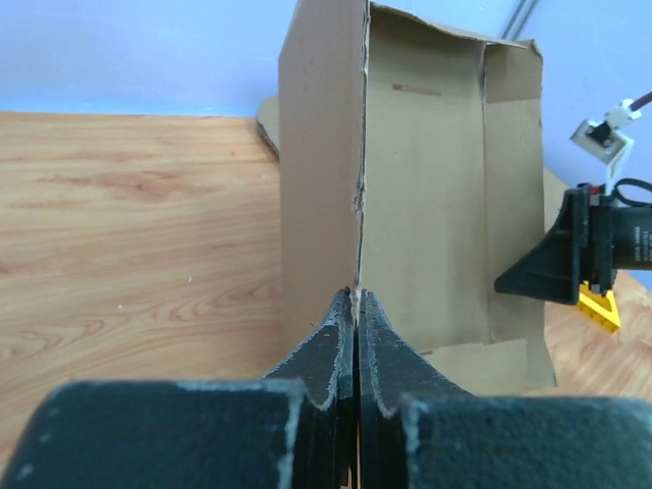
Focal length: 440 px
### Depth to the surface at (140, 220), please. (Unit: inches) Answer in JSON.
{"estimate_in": 17.8}

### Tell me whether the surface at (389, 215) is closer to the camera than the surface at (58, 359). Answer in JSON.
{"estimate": false}

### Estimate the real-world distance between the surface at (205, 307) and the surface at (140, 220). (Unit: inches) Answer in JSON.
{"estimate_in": 4.9}

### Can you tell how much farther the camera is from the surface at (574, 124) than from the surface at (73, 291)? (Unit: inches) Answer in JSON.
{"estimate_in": 16.7}

